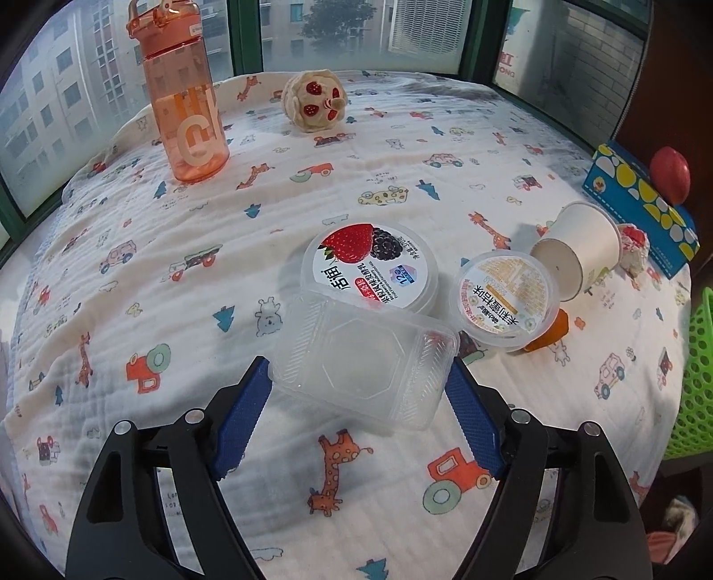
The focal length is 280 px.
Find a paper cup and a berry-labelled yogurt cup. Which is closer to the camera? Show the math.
Paper cup: pixel (580, 246), depth ≈ 15.1 cm
Berry-labelled yogurt cup: pixel (377, 260), depth ≈ 17.8 cm
Comparison: 15.1 < 17.8
Closer to the camera: paper cup
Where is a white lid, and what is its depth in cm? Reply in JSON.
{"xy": [503, 295], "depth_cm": 14.9}
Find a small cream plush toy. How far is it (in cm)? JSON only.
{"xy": [313, 97], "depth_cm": 27.1}
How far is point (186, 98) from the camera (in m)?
0.18
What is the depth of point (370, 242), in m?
0.19
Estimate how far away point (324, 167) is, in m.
0.27
